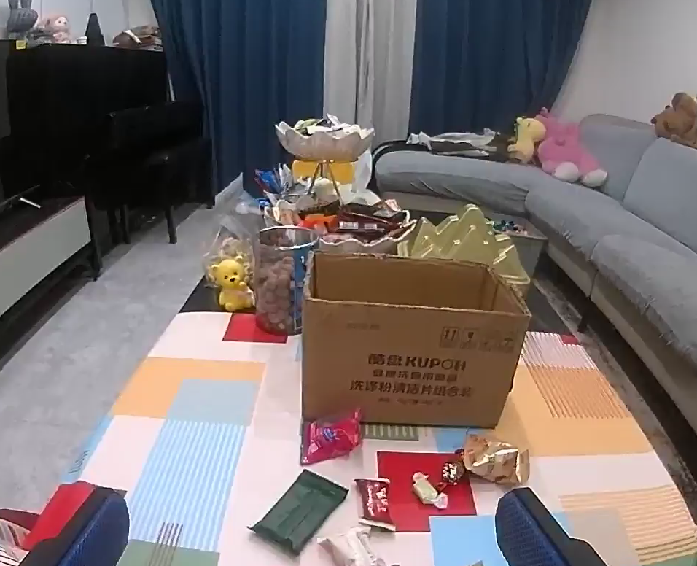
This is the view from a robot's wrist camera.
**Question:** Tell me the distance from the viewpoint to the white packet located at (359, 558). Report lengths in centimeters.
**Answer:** 30 cm

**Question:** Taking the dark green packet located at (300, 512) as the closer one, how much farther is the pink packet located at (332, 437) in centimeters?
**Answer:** 7 cm

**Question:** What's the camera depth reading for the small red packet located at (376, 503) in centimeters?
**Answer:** 36 cm

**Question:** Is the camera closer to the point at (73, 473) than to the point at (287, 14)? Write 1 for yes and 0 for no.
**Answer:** 1

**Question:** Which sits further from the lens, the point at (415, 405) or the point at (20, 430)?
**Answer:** the point at (20, 430)

